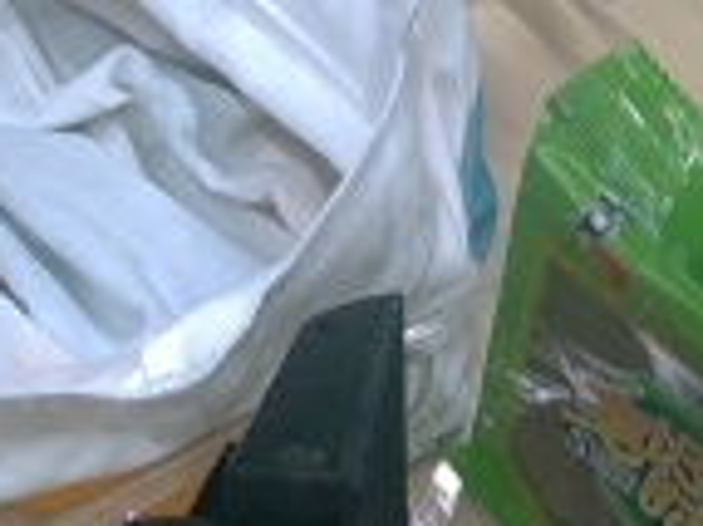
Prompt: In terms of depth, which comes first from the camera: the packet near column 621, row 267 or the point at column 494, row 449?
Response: packet near column 621, row 267

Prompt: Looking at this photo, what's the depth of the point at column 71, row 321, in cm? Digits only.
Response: 31.4

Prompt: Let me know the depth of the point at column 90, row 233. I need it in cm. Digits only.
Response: 32.8

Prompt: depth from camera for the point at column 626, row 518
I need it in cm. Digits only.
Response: 23.2

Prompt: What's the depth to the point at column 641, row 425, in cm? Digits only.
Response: 21.1

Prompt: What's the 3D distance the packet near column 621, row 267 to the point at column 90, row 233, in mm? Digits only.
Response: 187

